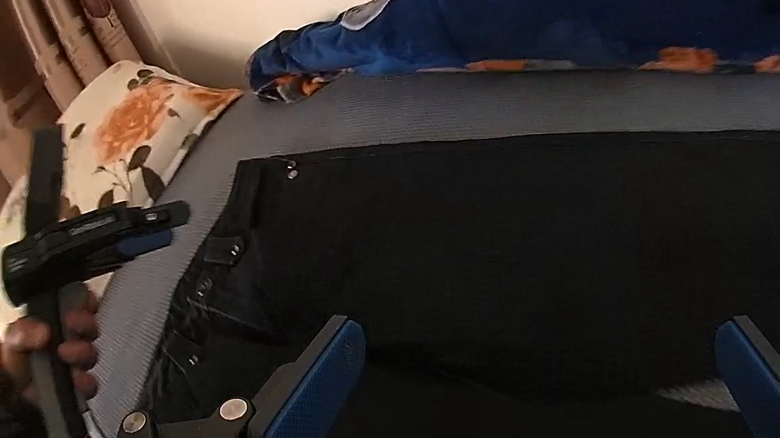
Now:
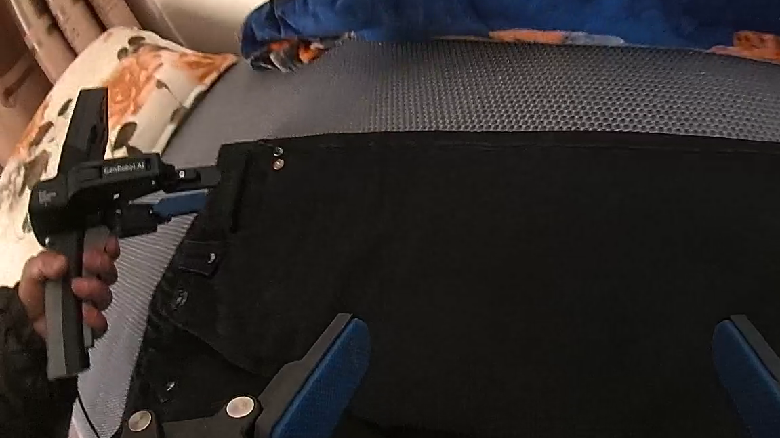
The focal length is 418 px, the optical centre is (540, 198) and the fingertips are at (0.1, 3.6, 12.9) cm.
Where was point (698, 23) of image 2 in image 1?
[630, 45]
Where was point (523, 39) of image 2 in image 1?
[492, 68]
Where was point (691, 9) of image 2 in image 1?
[624, 34]
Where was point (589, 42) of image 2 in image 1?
[545, 67]
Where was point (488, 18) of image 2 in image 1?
[464, 52]
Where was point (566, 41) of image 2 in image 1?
[527, 67]
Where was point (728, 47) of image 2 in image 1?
[657, 62]
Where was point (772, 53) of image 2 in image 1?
[694, 63]
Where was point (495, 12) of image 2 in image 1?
[469, 47]
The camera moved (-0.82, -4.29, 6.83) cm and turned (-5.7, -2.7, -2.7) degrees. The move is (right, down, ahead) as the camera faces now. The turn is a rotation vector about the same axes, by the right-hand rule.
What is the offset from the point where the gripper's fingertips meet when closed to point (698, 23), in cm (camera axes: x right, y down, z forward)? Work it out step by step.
Match in image 1: (630, 45)
Lens distortion: too large to triangulate
Depth ~ 27.0 cm
Right of the camera ~ 11.5 cm
Down from the camera ~ -12.8 cm
From the fingertips = (right, down, depth) - fingertips = (11.5, -12.8, 27.0) - (0.1, 3.6, 12.9) = (11.4, -16.4, 14.1) cm
Between the fingers? no
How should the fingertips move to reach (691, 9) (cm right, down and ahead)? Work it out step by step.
Match in image 1: (624, 34)
Lens distortion: too large to triangulate
Depth ~ 26.4 cm
Right of the camera ~ 10.8 cm
Down from the camera ~ -13.6 cm
From the fingertips = (right, down, depth) - fingertips = (10.8, -13.6, 26.4) - (0.1, 3.6, 12.9) = (10.7, -17.2, 13.5) cm
Between the fingers? no
